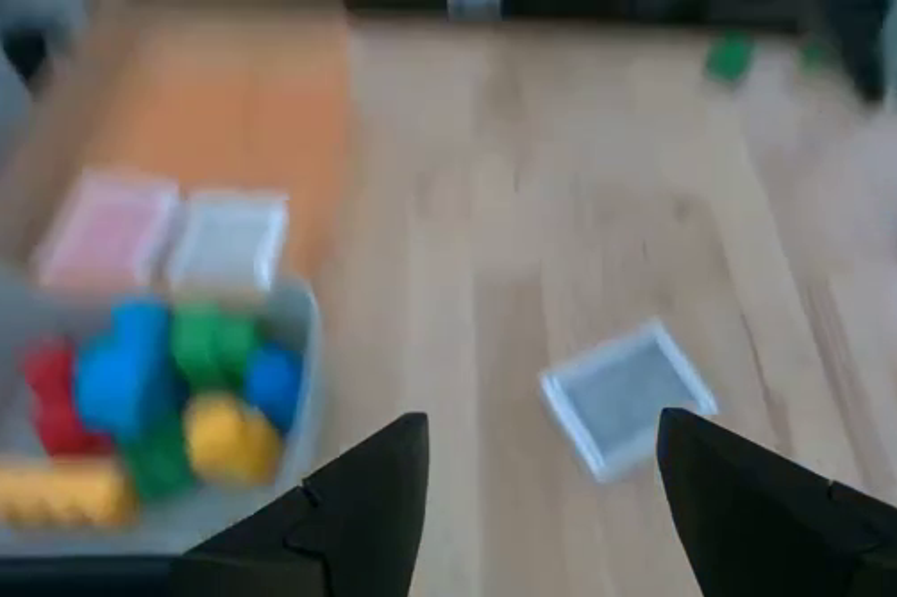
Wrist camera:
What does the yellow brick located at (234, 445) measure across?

About 46 millimetres

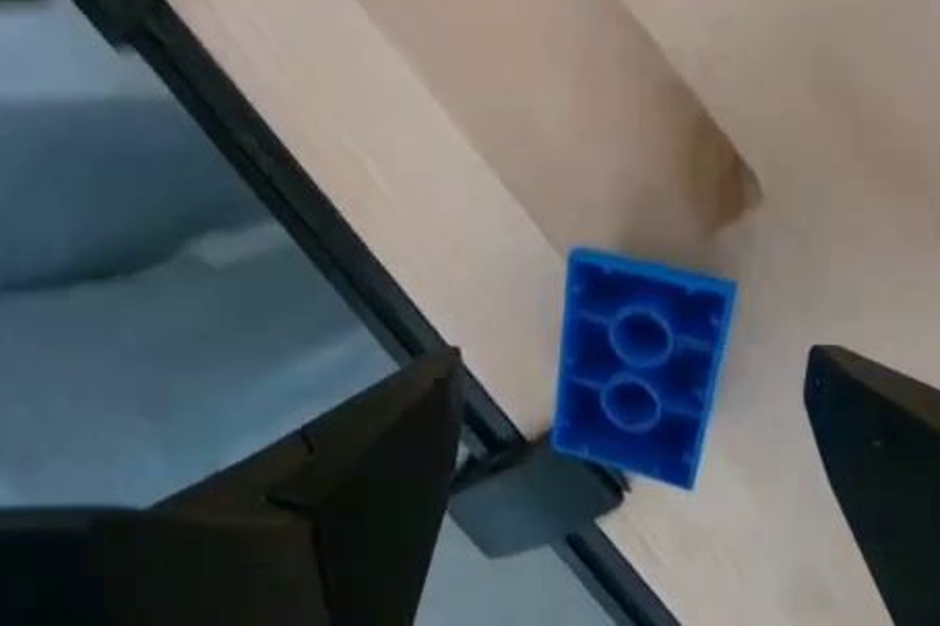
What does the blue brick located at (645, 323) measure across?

About 31 millimetres

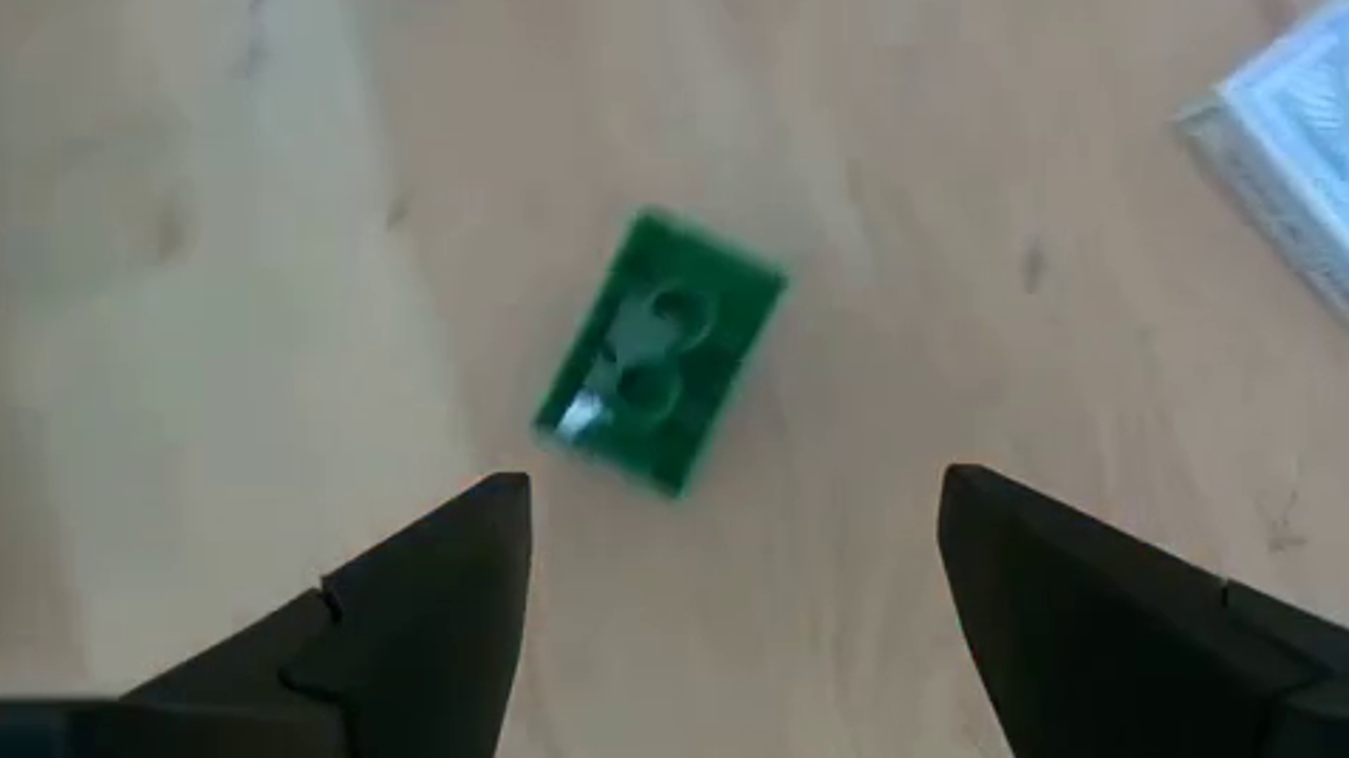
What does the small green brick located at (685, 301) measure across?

About 30 millimetres

